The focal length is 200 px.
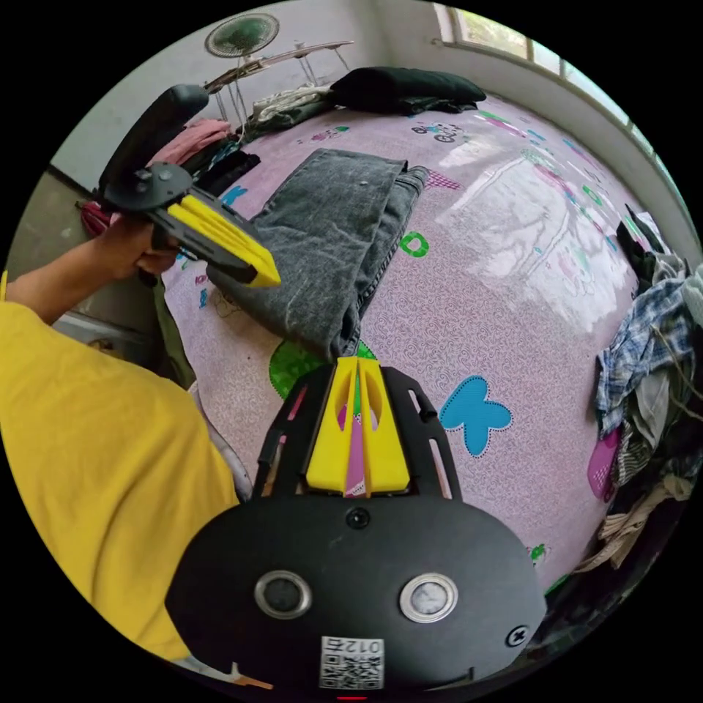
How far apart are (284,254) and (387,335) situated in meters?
0.19

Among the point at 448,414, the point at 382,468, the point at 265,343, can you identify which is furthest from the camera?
the point at 265,343

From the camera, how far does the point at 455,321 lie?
237 mm

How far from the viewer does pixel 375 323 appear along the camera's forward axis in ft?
0.86

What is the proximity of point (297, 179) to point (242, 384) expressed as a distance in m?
0.38

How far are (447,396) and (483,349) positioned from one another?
7.6 cm

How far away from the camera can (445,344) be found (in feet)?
0.77

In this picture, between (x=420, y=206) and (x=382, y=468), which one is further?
(x=420, y=206)

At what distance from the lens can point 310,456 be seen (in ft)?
0.21

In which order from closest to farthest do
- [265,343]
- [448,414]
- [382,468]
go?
[382,468] < [448,414] < [265,343]

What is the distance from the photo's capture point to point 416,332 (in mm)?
247

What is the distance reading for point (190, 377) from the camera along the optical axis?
312 millimetres

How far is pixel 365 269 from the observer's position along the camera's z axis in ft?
0.81

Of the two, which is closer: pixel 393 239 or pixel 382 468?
pixel 382 468

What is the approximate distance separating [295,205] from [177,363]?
374mm

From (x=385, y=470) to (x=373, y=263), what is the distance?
0.24m

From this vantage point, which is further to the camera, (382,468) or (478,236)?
(478,236)

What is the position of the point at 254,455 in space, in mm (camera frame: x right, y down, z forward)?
(-141, 142, 261)

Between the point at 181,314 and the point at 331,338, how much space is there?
0.37 metres

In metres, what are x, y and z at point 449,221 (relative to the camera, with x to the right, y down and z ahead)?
(0.158, -0.218, 0.263)

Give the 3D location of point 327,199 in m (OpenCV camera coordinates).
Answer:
(-0.036, -0.249, 0.265)

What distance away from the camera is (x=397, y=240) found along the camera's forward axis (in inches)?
9.97

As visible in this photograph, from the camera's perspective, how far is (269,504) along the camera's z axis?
0.149 ft
